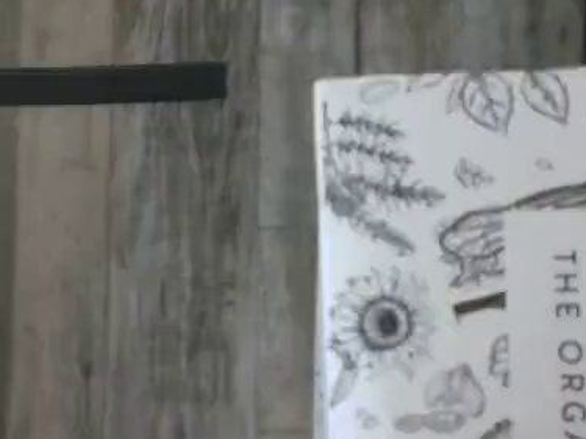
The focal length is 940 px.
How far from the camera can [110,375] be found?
0.446 meters

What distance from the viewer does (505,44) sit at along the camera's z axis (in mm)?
451

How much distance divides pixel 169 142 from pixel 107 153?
0.102 feet

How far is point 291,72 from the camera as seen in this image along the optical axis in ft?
1.491

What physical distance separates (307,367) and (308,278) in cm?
4.2

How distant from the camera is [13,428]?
17.56 inches

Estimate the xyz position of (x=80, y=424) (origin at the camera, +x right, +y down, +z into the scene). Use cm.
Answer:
(-10.1, 9.7, 44.4)

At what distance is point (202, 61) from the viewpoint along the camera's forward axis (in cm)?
45.8

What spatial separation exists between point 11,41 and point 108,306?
0.139 m

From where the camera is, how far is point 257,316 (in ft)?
1.456

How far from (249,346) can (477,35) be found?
183mm

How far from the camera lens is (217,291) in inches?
17.57

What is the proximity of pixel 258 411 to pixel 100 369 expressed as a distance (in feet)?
0.257

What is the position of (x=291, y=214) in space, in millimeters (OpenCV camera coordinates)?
(-1, -2, 448)

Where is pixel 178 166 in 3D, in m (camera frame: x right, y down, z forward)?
(-0.055, -0.026, 0.454)

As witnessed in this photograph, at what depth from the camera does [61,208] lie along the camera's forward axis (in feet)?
1.496

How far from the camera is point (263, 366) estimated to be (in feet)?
1.448
